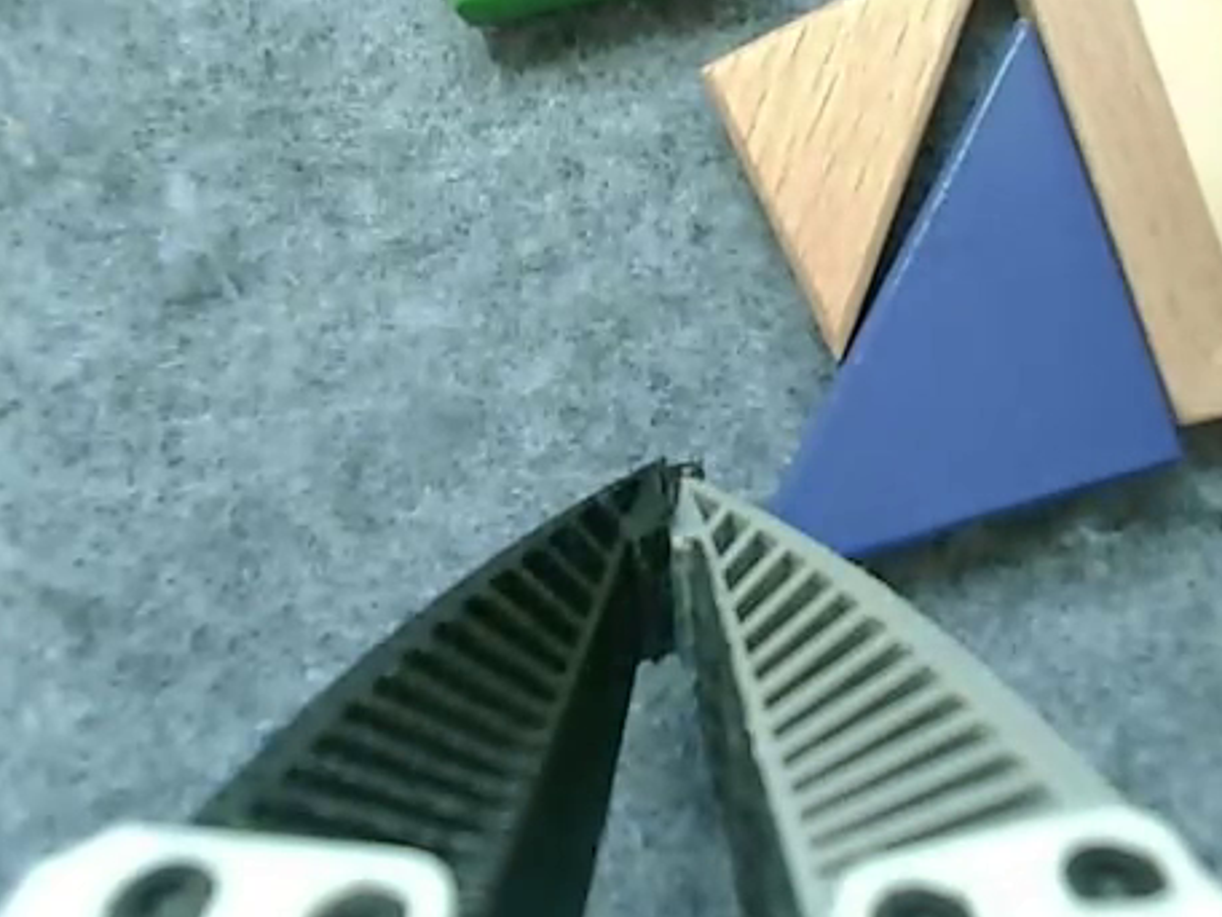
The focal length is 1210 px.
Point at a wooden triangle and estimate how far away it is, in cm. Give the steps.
Pixel: (826, 100)
Edges: (712, 67), (918, 142)
Apparent size = √((918 - 712)² + (142 - 67)²) = 219 px
Actual size ≈ 2.3 cm
Distance = focal length × actual size / apparent size = 1210 × 2.3 / 219 = 12.7 cm
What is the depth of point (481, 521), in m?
0.135
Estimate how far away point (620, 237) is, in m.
0.135
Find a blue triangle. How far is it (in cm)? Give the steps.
Pixel: (998, 387)
Edges: (892, 266), (1168, 409)
Apparent size = √((1168 - 892)² + (409 - 266)²) = 311 px
Actual size ≈ 3.0 cm
Distance = focal length × actual size / apparent size = 1210 × 3.0 / 311 = 11.7 cm
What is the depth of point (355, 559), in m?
0.136
